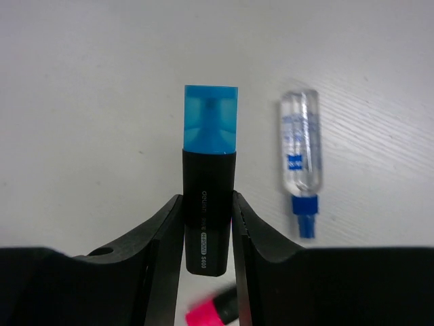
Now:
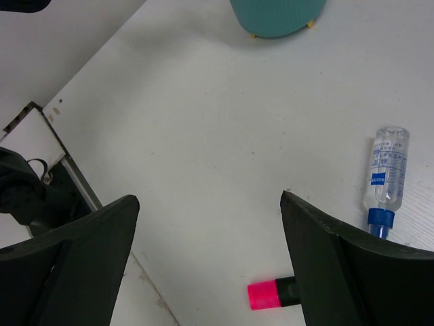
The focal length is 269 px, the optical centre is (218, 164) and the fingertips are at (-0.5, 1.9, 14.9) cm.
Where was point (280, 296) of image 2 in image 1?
[221, 316]
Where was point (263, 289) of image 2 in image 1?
[202, 313]
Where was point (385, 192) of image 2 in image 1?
[305, 179]
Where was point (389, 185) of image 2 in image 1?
[308, 168]
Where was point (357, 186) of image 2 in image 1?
[273, 165]
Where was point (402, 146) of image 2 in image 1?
[313, 113]
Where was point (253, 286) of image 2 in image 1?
[191, 313]
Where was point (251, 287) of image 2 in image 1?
[189, 314]
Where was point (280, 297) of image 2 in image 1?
[221, 317]
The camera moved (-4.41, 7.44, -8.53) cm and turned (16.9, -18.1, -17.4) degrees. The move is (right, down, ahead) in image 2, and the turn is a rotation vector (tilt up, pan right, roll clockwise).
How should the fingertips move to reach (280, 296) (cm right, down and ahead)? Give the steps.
In image 1: (221, 316)
Lens distortion: small
Without the rotation = (221, 316) rotated by (-16.9, 18.1, 17.4) degrees = (245, 459)
Parallax in y = 459 − 296 = 163 px
Pixels from centre = 459 − 164 = 295 px
Depth = (focal length × move down − pixels from centre × move ahead) / parallax = (269 × 7.44 − 295 × (-8.53)) / 163 = (2001.36 − (-2516.35)) / 163 = 4517.71 / 163 = 27.7 cm
Right of the camera = (x − centre x) × depth / focal length = (280 − 218) × 27.7 / 269 = 6.4 cm
Down from the camera = (y − centre y) × depth / focal length = (296 − 164) × 27.7 / 269 = 13.6 cm
Offset = (right, down, depth) − fingertips = (6.4, 13.6, 27.7) − (-0.5, 1.9, 14.9) = (6.9, 11.7, 12.8) cm
Between the fingers? no
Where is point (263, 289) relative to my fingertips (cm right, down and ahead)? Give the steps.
In image 1: (202, 313)
Lens distortion: small
Without the rotation = (202, 313) rotated by (-16.9, 18.1, 17.4) degrees = (224, 440)
Parallax in y = 440 − 289 = 151 px
Pixels from centre = 440 − 164 = 276 px
Depth = (focal length × move down − pixels from centre × move ahead) / parallax = (269 × 7.44 − 276 × (-8.53)) / 151 = (2001.36 − (-2354.28)) / 151 = 4355.64 / 151 = 28.8 cm
Right of the camera = (x − centre x) × depth / focal length = (263 − 218) × 28.8 / 269 = 4.8 cm
Down from the camera = (y − centre y) × depth / focal length = (289 − 164) × 28.8 / 269 = 13.4 cm
Offset = (right, down, depth) − fingertips = (4.8, 13.4, 28.8) − (-0.5, 1.9, 14.9) = (5.3, 11.5, 13.9) cm
Between the fingers? no
